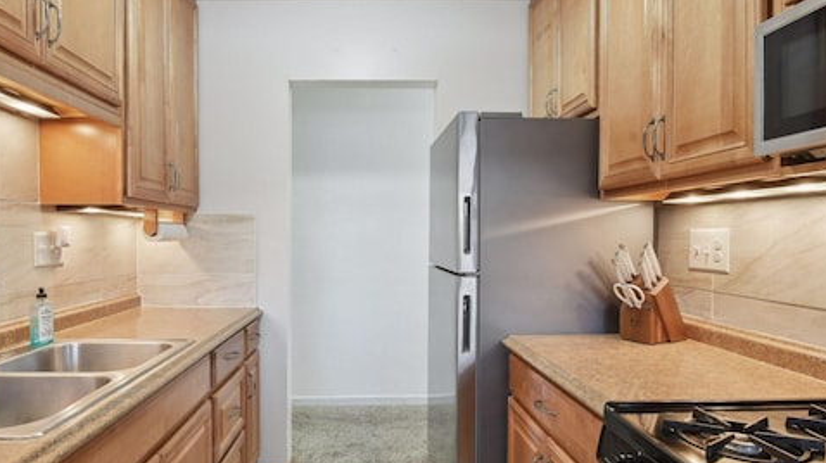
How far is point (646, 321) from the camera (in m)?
1.704
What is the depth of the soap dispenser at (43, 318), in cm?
169.3
